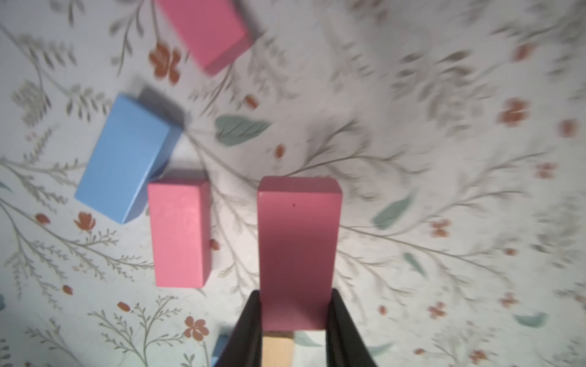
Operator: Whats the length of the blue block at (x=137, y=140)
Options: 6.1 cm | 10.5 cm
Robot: 6.1 cm
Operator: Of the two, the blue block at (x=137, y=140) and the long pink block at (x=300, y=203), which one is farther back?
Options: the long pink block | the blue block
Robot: the blue block
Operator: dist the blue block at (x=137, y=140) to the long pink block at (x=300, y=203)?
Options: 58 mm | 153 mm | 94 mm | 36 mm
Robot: 94 mm
